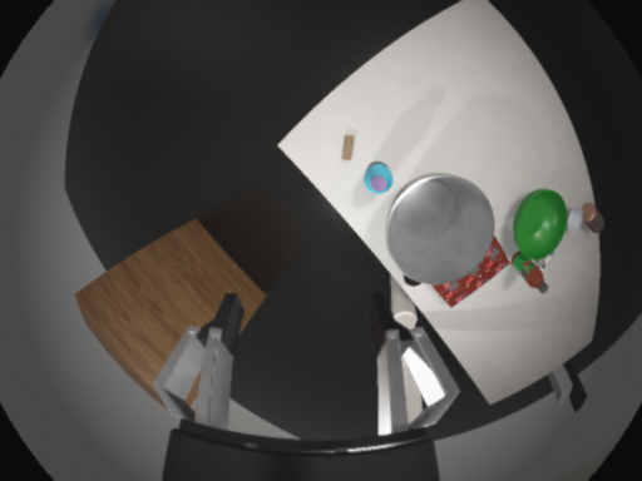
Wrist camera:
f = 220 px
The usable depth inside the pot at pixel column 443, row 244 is 17 cm.
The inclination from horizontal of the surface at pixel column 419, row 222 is 0 degrees.
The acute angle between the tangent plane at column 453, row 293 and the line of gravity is 90 degrees.
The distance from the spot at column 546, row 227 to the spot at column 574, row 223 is 15 cm.
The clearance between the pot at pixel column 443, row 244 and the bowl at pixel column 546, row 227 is 15 cm.
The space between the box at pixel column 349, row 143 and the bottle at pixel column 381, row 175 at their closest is 5 cm.
